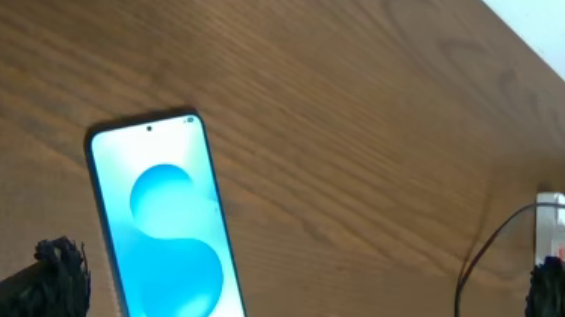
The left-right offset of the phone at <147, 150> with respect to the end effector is 10 cm to the left.
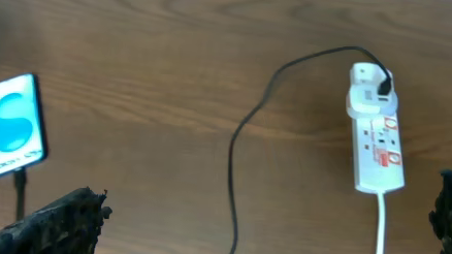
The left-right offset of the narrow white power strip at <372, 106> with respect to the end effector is 16 cm to the right.
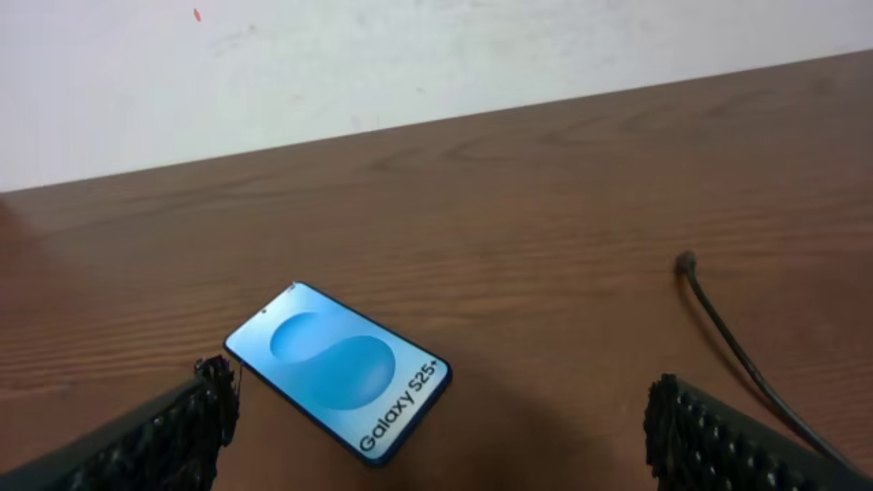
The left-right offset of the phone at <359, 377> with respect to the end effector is 5 cm to the left.
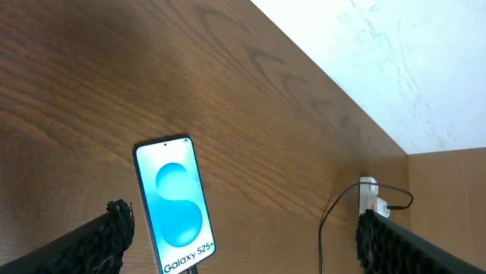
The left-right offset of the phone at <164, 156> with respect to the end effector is 10 cm to the left.
